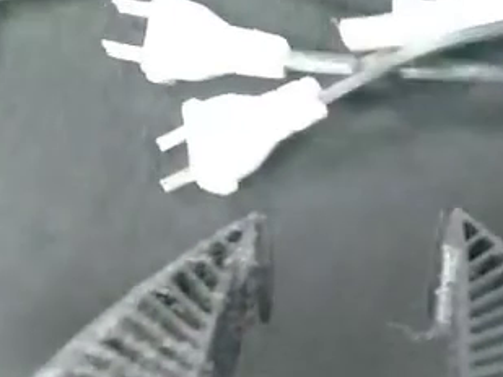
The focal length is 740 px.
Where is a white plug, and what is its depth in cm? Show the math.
Pixel: (231, 130)
Edge pixels: (234, 94), (249, 172)
Span in pixels = √((249 - 234)² + (172 - 94)²) = 79 px
True span ≈ 2.1 cm
Distance from the camera = focal length × true span / span in pixels = 740 × 2.1 / 79 = 19.7 cm
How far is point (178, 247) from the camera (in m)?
0.209
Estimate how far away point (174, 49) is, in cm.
20.1
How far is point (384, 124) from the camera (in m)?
0.200
